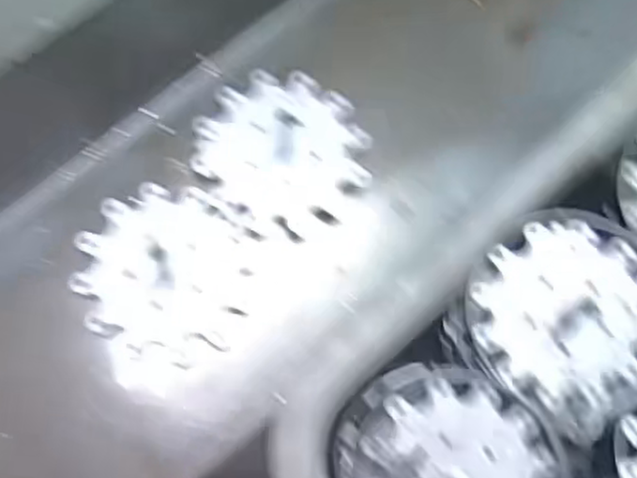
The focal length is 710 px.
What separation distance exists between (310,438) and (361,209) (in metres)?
0.25

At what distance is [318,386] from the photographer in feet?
1.58

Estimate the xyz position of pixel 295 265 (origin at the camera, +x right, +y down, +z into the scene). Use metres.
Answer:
(-0.022, 0.025, 0.648)

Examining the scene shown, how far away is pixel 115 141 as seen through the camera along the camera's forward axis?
2.111 feet

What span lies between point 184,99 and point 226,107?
0.05 m

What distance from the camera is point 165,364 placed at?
23.13 inches

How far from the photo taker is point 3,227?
1.985ft

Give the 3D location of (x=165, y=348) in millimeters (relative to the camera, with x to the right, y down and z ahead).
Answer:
(-129, 92, 586)

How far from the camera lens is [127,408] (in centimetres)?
57.8

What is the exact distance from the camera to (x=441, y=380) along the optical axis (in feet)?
1.87

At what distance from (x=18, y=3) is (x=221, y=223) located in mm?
236

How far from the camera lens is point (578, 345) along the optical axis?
2.006 feet

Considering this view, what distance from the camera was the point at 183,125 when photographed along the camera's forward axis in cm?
66.6

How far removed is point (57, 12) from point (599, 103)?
0.41 metres

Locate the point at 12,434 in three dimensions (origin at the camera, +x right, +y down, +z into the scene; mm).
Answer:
(-251, 160, 564)

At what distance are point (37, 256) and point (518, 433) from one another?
42.0 centimetres

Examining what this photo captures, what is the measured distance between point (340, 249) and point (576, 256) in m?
0.20

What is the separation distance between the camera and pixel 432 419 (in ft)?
1.84

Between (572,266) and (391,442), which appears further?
(572,266)
